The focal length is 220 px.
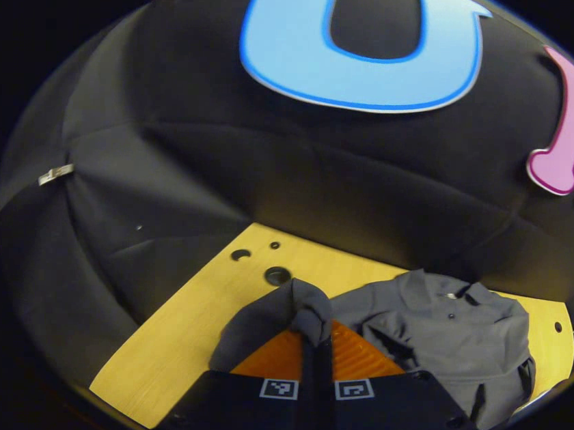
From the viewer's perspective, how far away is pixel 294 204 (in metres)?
0.391

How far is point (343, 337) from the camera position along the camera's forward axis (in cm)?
10.5

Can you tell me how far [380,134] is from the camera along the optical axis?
22.6 centimetres

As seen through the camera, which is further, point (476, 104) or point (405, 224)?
point (405, 224)

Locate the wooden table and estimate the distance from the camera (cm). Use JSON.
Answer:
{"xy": [182, 330], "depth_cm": 28.2}

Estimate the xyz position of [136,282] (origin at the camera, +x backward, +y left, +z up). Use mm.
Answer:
(-483, 435, -204)

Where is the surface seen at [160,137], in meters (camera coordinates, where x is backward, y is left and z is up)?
(-0.387, 0.278, 0.189)

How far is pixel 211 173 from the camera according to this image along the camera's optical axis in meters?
0.415

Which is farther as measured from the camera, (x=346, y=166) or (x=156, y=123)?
(x=156, y=123)

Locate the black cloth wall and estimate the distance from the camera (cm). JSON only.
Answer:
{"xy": [264, 179], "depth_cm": 36.9}

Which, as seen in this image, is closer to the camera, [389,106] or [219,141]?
[389,106]

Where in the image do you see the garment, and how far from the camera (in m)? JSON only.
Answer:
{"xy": [456, 336], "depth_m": 0.244}

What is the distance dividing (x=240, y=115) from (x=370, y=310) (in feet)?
1.358

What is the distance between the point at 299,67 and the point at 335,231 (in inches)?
12.71

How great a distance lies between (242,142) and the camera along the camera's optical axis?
1.065 feet

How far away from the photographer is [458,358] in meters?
0.202

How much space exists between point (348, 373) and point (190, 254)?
526 millimetres

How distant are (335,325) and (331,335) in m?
0.012

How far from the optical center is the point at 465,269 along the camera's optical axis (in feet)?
1.049

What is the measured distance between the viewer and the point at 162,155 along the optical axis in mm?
427
